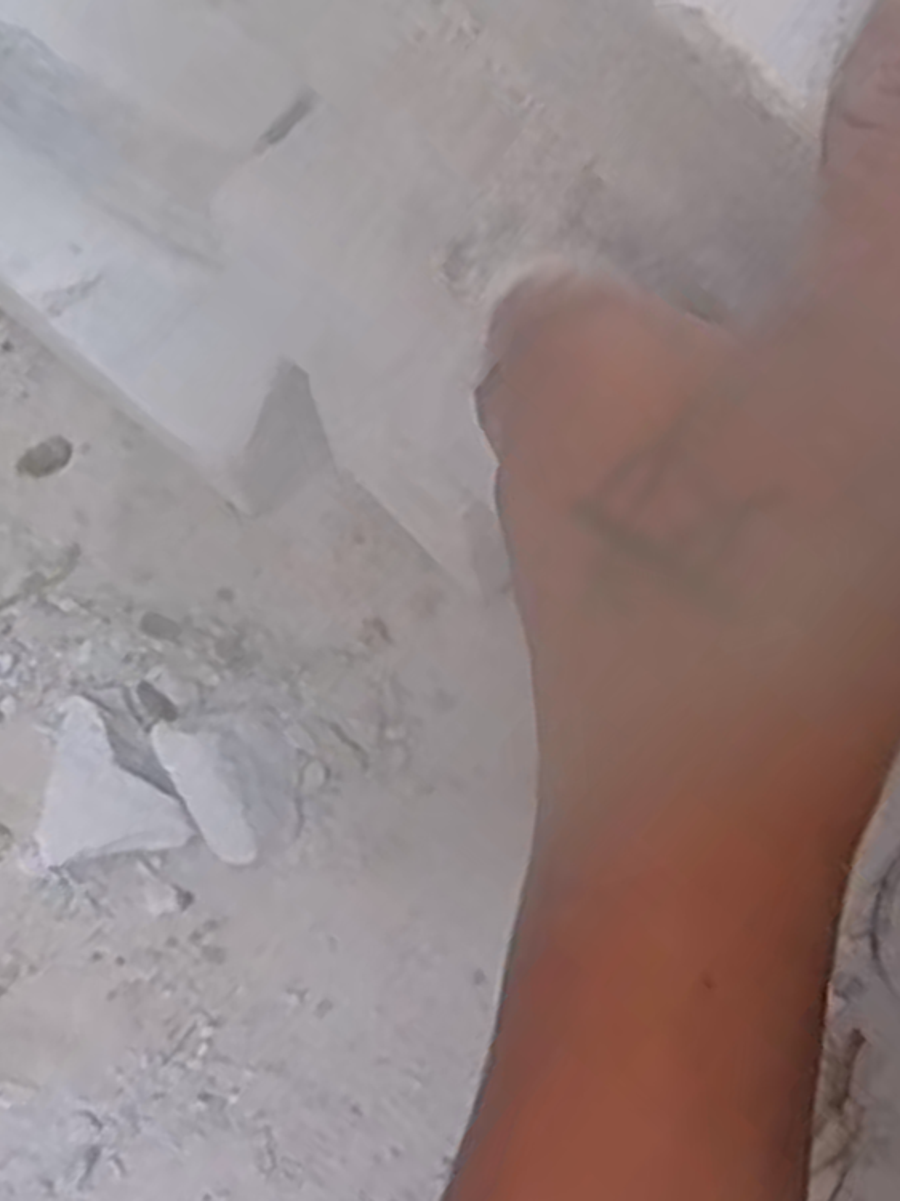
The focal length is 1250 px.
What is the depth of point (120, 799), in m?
0.523
